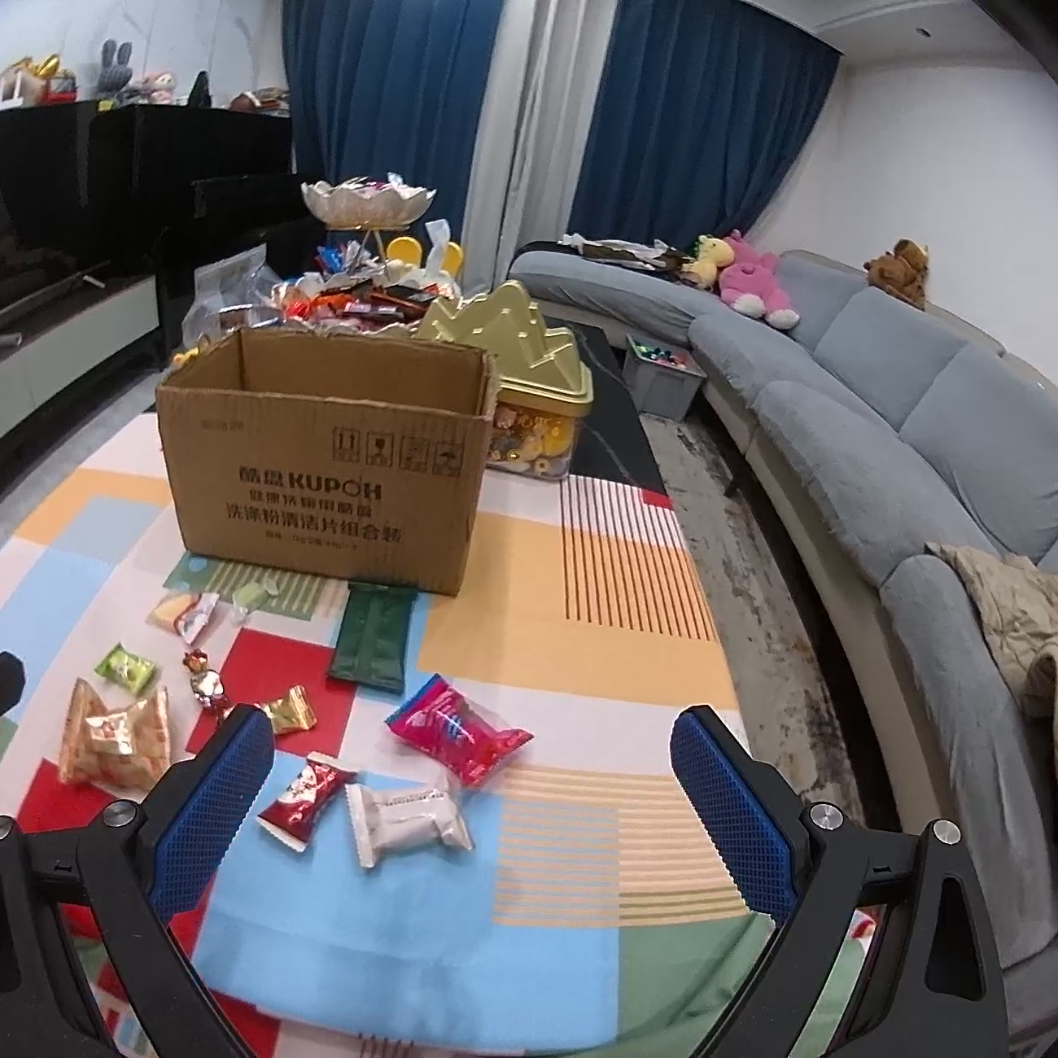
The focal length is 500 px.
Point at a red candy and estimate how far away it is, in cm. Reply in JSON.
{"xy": [440, 721], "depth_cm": 27.7}
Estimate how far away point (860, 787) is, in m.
0.687
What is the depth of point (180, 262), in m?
1.426
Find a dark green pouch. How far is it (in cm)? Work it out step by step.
Position in the image: (377, 618)
Edges: (339, 631), (407, 641)
Size in the image = sqrt((407 - 339)^2 + (641 - 631)^2) = 69 px
True size ≈ 4.8 cm
Distance from the camera = focal length * true size / size in the image = 500 * 4.8 / 69 = 34.8 cm
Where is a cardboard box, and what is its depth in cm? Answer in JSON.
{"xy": [313, 453], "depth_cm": 30.0}
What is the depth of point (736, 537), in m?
1.220
